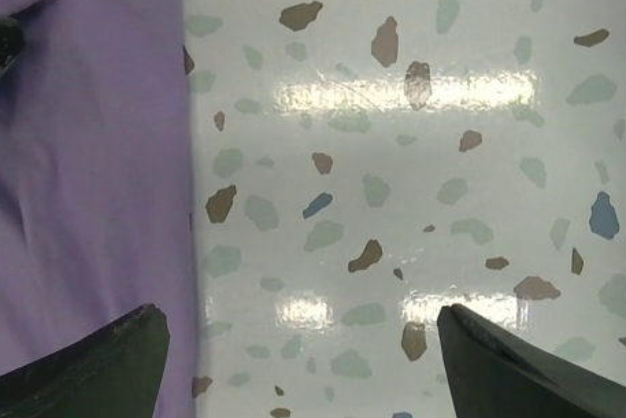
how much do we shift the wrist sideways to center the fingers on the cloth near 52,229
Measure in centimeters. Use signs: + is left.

12

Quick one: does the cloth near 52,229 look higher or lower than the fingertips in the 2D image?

higher

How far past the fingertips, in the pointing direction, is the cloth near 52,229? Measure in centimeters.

9

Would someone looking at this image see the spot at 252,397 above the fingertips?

no

